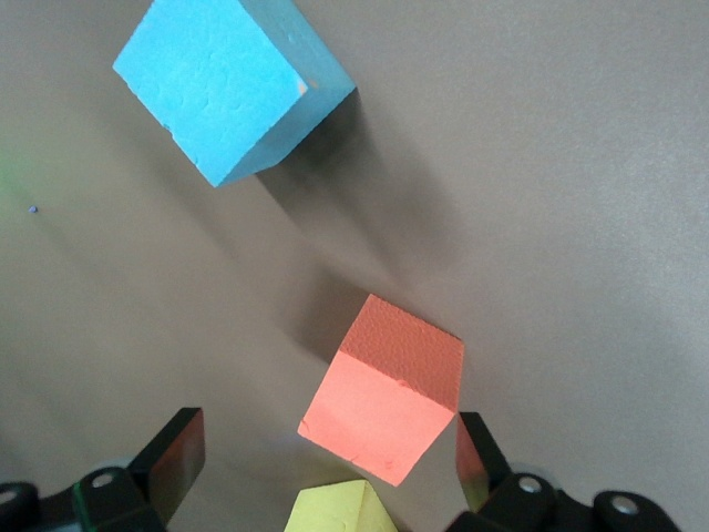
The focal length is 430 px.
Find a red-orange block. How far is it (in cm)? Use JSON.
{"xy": [384, 401], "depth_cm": 19.8}
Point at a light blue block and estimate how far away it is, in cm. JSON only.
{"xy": [237, 77], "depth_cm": 15.5}
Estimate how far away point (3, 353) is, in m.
0.367
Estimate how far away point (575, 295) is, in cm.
21.1
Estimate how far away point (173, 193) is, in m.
0.254
